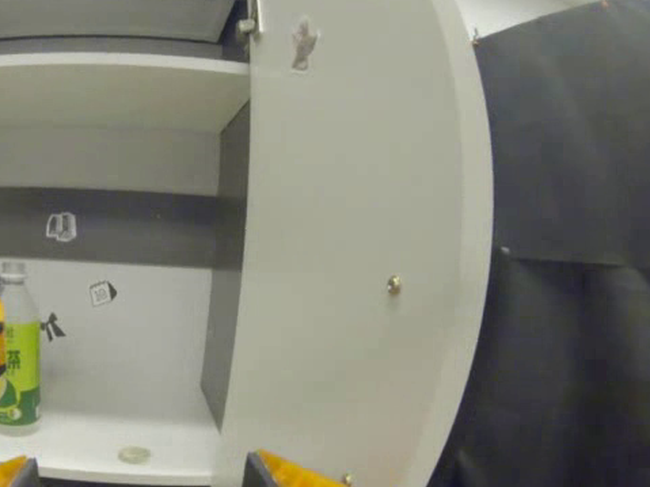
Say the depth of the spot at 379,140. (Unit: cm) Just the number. 19.2
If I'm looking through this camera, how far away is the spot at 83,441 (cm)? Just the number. 37.0
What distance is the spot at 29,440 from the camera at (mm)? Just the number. 335
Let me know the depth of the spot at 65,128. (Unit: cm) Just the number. 52.5
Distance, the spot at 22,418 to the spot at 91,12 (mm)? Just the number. 617
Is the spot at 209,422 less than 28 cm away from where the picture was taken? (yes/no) no
